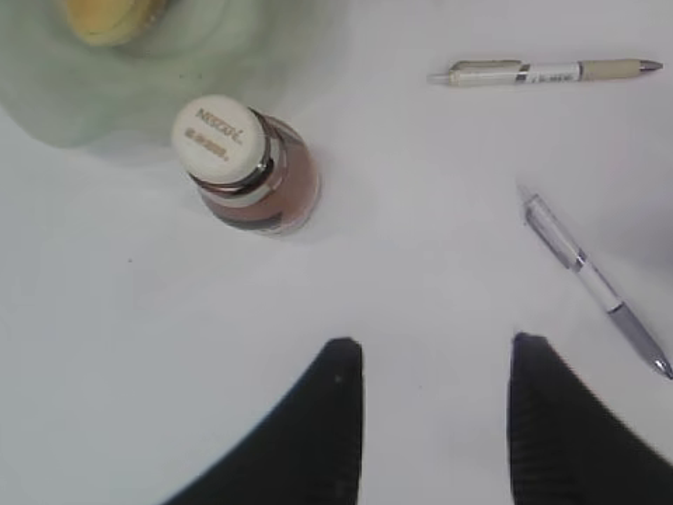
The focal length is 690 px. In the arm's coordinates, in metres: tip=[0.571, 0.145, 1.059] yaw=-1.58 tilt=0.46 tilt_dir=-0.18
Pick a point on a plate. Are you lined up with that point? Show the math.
Plate: at (31, 61)
Spot straight below the gripper: (385, 300)
Error right in the image ~ -0.199 m
Error up in the image ~ 0.132 m
Image right, in the arm's axes = (cos(yaw), sin(yaw)) = (cos(-1.58), sin(-1.58)) = (-0.009, -1.000)
Image up, in the arm's axes = (-sin(yaw), cos(yaw)) = (1.000, -0.009)
Move = error right * image right + error up * image up = -0.199 * (-0.009, -1.000) + 0.132 * (1.000, -0.009) = (0.134, 0.198) m
New position = tip + move = (0.571, 0.145) + (0.134, 0.198) = (0.705, 0.343) m
Length of the move = sqrt(0.134**2 + 0.198**2) = 0.239 m
Lined up (within 0.02 m)? 0.239 >= 0.02, so no
